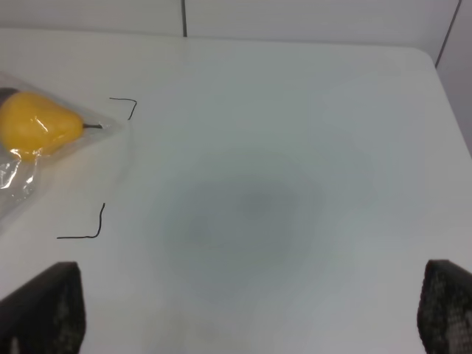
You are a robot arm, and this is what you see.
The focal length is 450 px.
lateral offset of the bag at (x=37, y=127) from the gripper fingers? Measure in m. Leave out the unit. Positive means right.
-0.212
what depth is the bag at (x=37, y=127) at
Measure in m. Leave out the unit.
0.500
